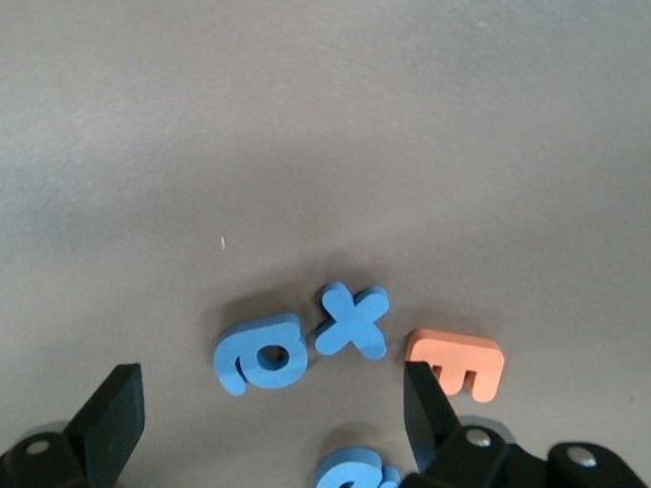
How wide should I open the fingers to get around the blue holed letter located at x=244, y=362? Tell me briefly.
Answer:
It's about 3.3 centimeters across.
How far into the scene is the blue holed letter located at x=244, y=362, counting from the camera? Tell me briefly.
Answer:
16.8 centimeters, roughly.
